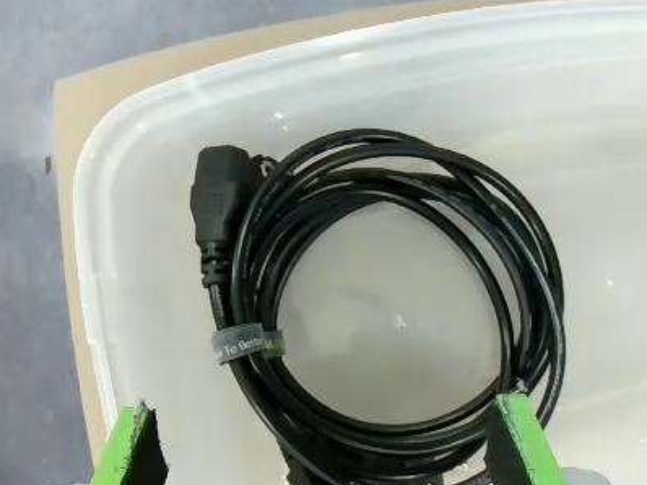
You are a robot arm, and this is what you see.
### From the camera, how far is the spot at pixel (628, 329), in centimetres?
28.1 cm

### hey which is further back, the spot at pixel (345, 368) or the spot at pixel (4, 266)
the spot at pixel (4, 266)

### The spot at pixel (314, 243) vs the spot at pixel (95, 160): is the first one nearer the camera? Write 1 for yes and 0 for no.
0

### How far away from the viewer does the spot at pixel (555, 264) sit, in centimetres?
25.1 cm

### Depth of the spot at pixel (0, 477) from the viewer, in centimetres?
124.5 cm

